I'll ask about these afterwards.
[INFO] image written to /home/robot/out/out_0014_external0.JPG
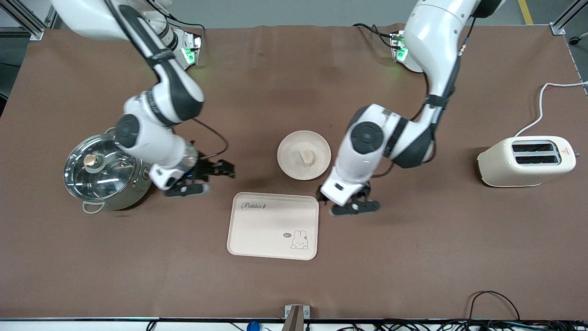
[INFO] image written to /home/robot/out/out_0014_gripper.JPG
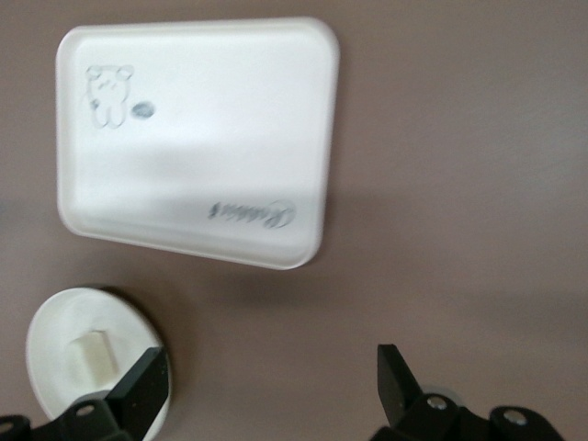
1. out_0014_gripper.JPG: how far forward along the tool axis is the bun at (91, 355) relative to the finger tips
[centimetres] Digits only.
22.4
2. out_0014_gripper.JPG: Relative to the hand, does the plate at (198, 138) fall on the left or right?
left
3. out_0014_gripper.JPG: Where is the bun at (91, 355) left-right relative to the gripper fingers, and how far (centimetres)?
left 21.8
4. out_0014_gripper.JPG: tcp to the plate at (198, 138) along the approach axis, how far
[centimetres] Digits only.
19.8
